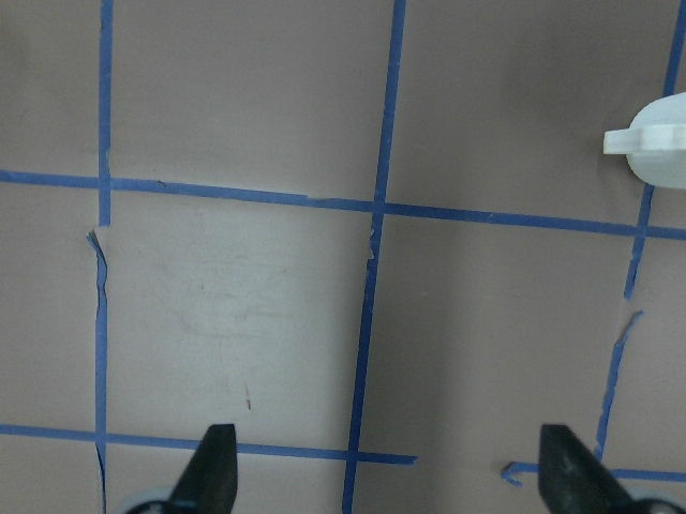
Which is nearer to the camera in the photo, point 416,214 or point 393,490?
point 416,214

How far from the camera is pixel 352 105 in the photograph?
1.418 feet

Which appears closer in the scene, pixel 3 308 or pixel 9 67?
pixel 9 67

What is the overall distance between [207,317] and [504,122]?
319mm

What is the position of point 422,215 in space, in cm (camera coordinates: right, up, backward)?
(6.4, 3.7, -45.2)

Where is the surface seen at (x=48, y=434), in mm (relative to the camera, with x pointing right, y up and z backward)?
(-291, -170, -479)

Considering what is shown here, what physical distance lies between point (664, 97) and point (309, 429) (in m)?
0.44

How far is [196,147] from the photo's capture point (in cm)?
43.6

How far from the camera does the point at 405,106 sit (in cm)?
43.4

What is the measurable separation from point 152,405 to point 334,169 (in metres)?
0.28

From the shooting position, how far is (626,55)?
1.410ft

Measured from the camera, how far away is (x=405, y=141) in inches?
17.29

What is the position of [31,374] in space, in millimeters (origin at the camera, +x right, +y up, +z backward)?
(-300, -110, -469)

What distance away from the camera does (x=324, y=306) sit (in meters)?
0.47

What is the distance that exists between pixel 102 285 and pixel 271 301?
0.15m

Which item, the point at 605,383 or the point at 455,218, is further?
the point at 605,383

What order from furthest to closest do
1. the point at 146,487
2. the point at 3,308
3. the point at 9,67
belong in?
the point at 146,487, the point at 3,308, the point at 9,67

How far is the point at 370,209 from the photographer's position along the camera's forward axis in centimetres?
44.9

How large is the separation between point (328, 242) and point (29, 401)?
1.057 ft

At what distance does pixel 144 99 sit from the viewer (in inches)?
16.80

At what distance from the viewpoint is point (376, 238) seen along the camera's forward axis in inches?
17.90

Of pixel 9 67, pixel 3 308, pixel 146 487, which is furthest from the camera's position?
pixel 146 487

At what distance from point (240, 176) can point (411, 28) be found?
192mm
